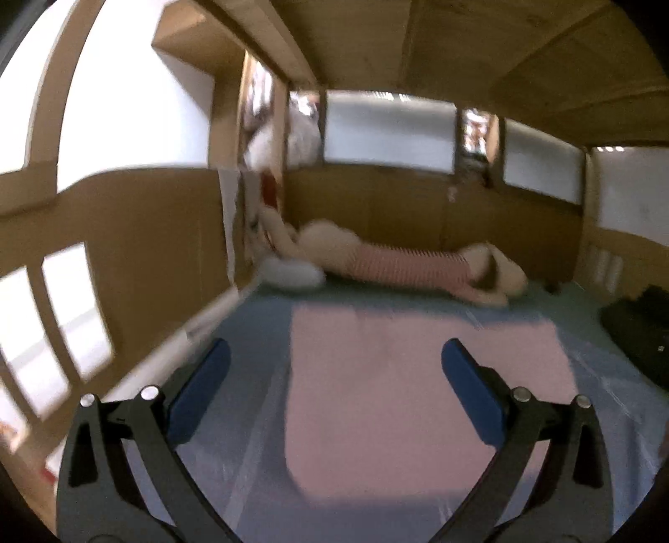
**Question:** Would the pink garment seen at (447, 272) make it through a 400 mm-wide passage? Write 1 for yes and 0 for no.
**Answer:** 1

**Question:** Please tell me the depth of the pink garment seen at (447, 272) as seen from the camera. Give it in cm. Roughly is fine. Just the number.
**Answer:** 98

